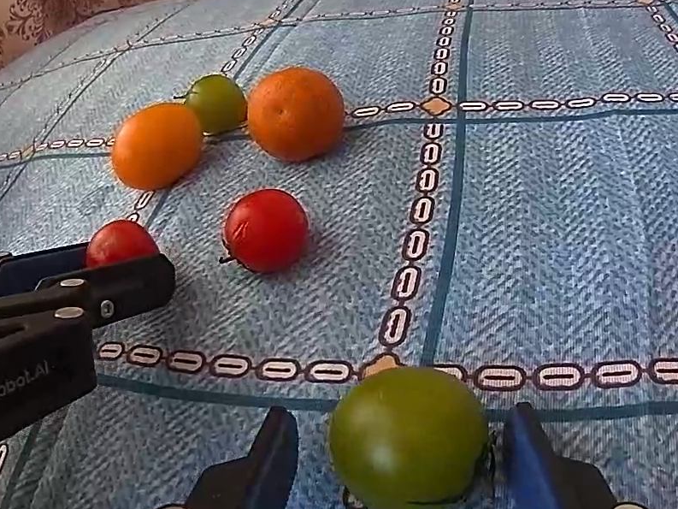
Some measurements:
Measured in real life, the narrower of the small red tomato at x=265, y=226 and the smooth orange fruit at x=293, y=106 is the small red tomato.
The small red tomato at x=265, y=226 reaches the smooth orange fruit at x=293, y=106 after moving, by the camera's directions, 0.002 m to the right, 0.050 m up and 0.030 m forward.
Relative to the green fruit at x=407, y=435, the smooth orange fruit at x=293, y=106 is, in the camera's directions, 0.042 m to the left, 0.098 m up and 0.089 m forward.
